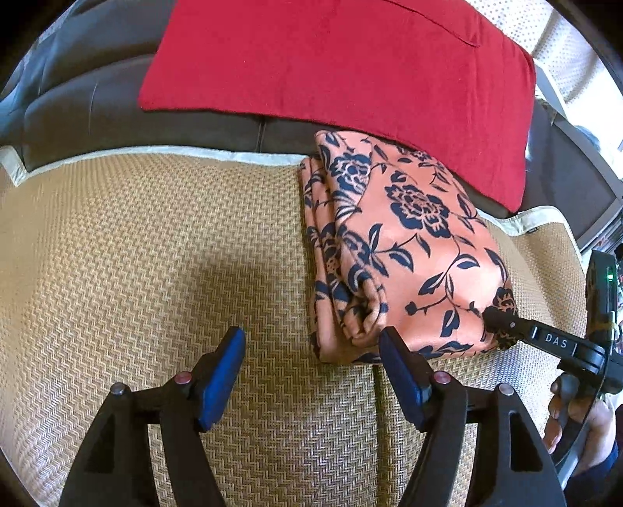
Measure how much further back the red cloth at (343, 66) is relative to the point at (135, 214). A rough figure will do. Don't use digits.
one hundred twenty-two millimetres

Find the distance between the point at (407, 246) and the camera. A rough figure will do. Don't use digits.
one hundred ninety-one millimetres

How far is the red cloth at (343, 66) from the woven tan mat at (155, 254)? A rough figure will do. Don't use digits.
four hundred twenty-one millimetres

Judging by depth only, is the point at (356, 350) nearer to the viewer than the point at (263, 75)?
yes

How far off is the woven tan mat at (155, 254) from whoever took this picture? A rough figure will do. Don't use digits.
one hundred eighty millimetres

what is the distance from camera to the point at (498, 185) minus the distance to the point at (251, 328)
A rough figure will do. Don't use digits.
two hundred eighty-two millimetres

